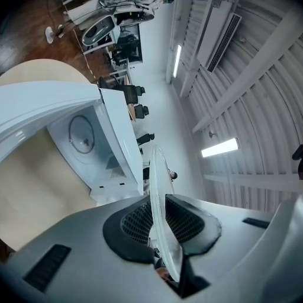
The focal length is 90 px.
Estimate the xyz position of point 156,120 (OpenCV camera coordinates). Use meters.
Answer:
(0.157, -1.176, 3.272)

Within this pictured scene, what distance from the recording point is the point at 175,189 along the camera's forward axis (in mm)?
2863

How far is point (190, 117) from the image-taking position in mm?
3167

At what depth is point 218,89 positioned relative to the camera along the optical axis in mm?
1608

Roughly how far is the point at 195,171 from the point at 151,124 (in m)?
2.350

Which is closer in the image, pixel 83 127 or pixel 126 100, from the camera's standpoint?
pixel 83 127

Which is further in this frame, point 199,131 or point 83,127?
point 199,131

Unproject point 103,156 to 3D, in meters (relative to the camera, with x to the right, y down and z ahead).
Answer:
(-0.288, 0.026, 0.507)

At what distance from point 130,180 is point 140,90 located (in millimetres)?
3641

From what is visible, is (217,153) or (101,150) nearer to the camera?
(101,150)

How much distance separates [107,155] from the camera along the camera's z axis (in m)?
0.525

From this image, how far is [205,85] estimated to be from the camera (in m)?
1.992

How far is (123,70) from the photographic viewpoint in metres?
2.444

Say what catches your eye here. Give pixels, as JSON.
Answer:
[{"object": "turntable plate", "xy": [160, 194]}]

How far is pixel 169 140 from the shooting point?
123.12 inches

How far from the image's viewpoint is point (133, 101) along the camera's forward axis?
1735 mm

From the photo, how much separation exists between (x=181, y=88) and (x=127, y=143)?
14.225 ft

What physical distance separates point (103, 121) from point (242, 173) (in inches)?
101.78
